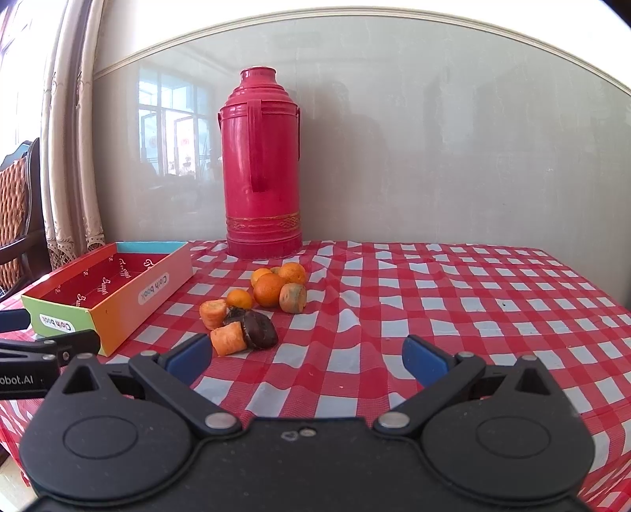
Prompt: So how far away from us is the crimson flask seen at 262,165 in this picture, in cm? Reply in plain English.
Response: The camera sees the crimson flask seen at 262,165 at a depth of 45.7cm.

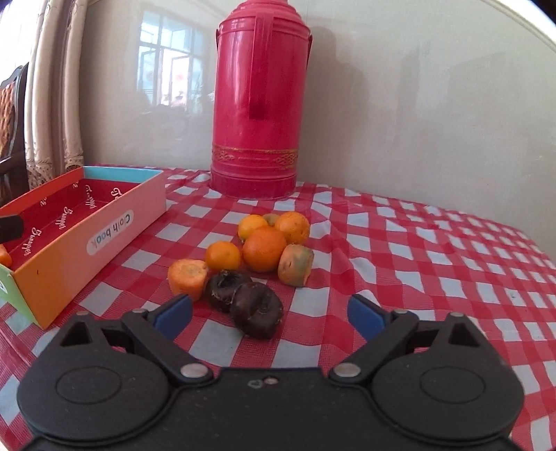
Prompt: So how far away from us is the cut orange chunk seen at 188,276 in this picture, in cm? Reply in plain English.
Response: The camera sees the cut orange chunk seen at 188,276 at a depth of 18.8cm.

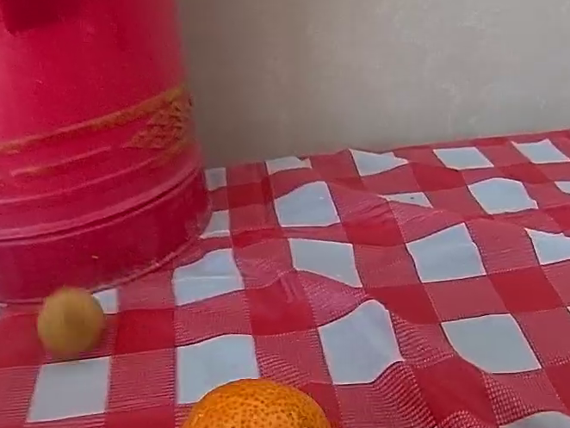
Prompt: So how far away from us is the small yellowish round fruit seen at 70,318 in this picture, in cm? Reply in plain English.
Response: The camera sees the small yellowish round fruit seen at 70,318 at a depth of 25.0cm.

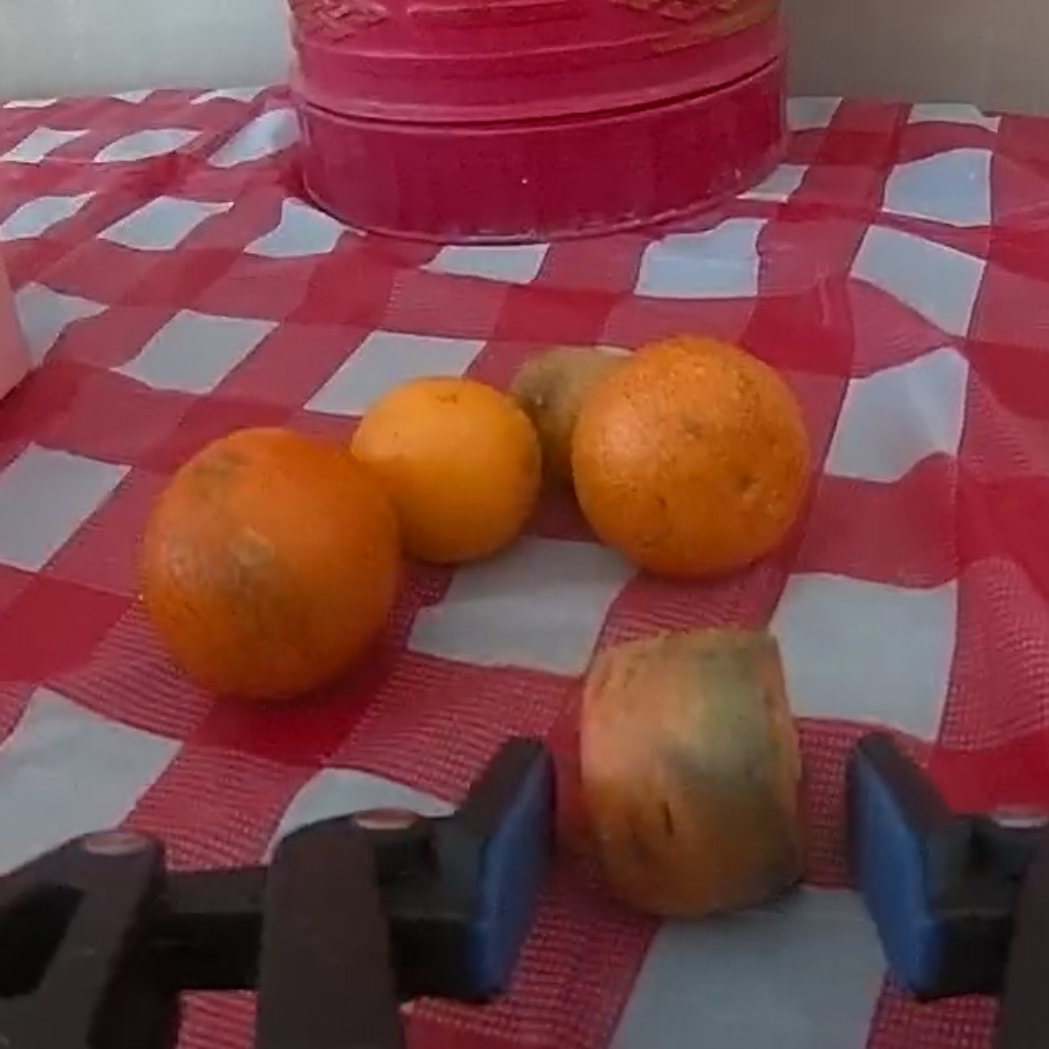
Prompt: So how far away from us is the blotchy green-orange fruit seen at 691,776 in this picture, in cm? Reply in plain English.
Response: The camera sees the blotchy green-orange fruit seen at 691,776 at a depth of 14.2cm.

